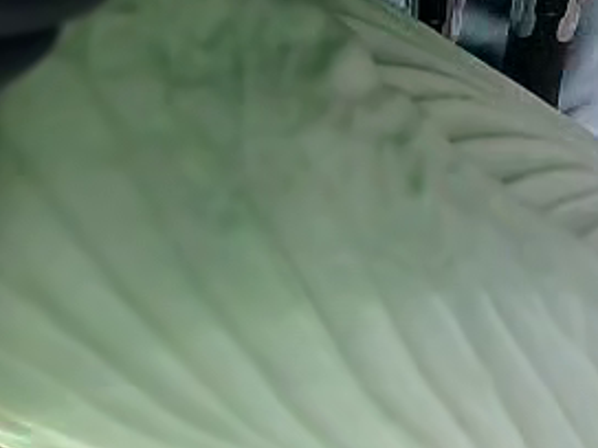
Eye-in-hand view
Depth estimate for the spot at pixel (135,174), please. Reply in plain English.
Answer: Roughly 8.8 cm from the viewpoint.
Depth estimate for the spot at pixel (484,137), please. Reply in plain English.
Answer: Roughly 9.7 cm from the viewpoint.
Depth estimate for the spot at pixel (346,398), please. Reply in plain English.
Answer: Roughly 9.6 cm from the viewpoint.
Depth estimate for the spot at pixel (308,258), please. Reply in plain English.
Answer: Roughly 9.2 cm from the viewpoint.
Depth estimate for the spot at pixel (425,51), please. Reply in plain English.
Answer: Roughly 9.7 cm from the viewpoint.
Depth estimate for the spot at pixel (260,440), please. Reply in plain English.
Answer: Roughly 9.6 cm from the viewpoint.
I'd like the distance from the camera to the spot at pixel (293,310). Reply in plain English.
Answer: 9.3 cm or so.
